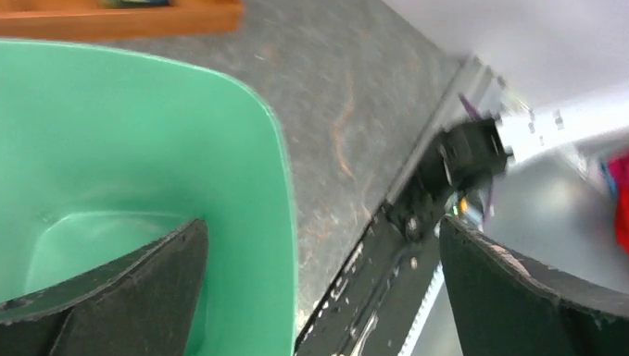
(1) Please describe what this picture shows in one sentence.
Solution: A green open container stands on a grey, marble-patterned surface between two dark gripper fingers, with a blurred black mechanical assembly to the right and part of an orange object at the top left.
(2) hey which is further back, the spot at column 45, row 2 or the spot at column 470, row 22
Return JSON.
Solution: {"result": "spot at column 470, row 22"}
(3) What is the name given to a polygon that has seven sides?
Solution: A heptagon
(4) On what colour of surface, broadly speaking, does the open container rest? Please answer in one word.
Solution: Grey
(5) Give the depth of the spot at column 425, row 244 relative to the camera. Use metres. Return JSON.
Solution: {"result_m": 0.554}
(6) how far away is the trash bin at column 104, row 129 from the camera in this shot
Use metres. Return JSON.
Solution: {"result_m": 0.293}
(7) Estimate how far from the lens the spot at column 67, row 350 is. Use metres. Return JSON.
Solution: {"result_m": 0.070}
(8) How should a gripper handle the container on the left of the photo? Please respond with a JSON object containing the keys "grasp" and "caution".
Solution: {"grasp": "Pinch the upper rim with one finger inside and one finger outside the wall.", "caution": "Use moderate force so that the thin wall does not bend, and keep the container level when lifting."}
